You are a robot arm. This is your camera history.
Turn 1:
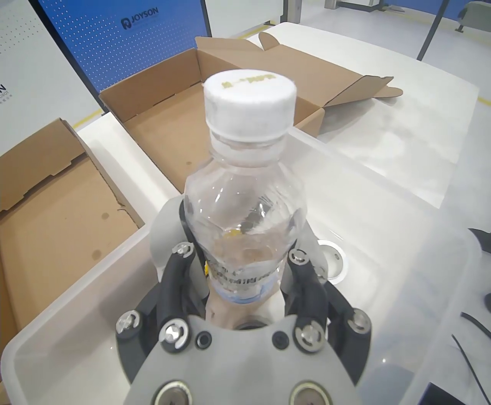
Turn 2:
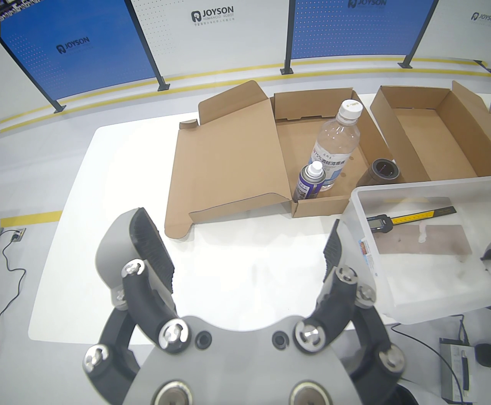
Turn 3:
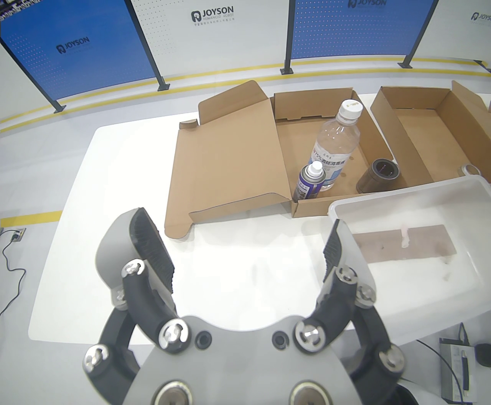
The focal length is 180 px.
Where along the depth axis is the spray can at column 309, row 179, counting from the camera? ~309 mm
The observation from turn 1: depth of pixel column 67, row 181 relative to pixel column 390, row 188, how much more ~159 mm
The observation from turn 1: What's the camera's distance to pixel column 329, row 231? ~227 mm
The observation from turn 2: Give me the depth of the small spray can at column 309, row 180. ~310 mm
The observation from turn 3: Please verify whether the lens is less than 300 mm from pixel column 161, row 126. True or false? false
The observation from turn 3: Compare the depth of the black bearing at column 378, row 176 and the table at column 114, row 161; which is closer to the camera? the black bearing
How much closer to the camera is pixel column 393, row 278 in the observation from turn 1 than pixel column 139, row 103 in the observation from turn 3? 1894 mm
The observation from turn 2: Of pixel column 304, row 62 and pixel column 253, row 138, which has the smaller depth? pixel column 253, row 138
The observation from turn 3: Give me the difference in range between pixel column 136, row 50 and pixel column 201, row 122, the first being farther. ~1328 mm
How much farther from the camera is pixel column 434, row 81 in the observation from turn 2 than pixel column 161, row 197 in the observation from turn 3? 1389 mm
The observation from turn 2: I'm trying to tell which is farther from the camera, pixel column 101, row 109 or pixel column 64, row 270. pixel column 101, row 109
